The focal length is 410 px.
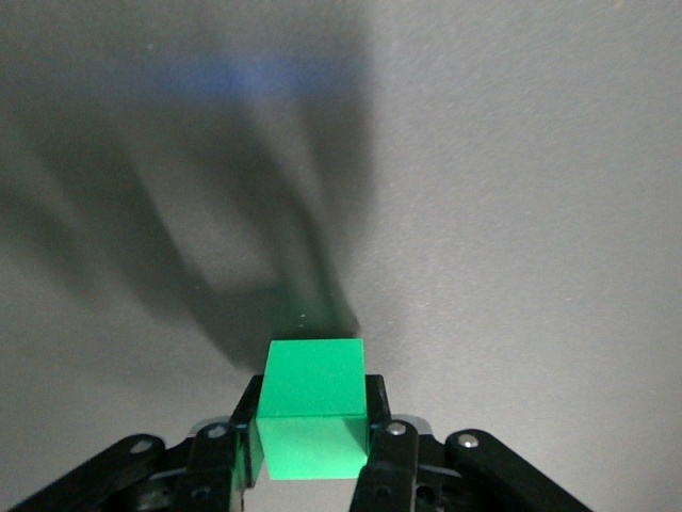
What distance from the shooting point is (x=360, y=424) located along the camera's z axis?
128mm

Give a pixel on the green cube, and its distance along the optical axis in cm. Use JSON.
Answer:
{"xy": [313, 408], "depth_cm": 12.9}

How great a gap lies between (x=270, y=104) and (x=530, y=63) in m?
0.072

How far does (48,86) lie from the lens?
101mm

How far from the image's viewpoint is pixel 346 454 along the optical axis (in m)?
0.135

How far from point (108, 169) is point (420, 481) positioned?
0.118 metres

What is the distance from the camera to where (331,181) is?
0.409 ft

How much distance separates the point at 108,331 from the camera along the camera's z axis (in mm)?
144

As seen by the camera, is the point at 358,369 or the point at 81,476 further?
the point at 358,369

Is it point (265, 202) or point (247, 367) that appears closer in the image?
point (265, 202)

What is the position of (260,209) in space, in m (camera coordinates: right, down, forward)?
(-0.026, -0.016, 0.127)

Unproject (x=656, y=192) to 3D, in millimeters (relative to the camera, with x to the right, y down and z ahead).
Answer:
(109, -24, 142)

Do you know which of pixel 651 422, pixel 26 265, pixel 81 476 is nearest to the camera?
pixel 81 476

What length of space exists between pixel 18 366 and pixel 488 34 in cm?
18.7

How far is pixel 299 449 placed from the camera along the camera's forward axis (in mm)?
134

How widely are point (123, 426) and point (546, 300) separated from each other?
18.0 centimetres

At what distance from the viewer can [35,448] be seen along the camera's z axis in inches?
6.73

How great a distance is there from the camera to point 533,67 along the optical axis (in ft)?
0.374
